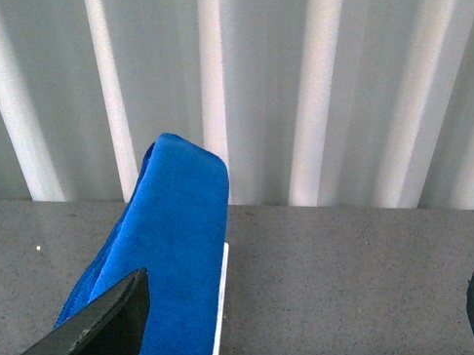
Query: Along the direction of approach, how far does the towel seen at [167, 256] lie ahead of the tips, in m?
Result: About 0.169 m
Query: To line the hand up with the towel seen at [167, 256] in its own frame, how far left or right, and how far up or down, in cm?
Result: Left: 9.0 cm and down: 12.1 cm
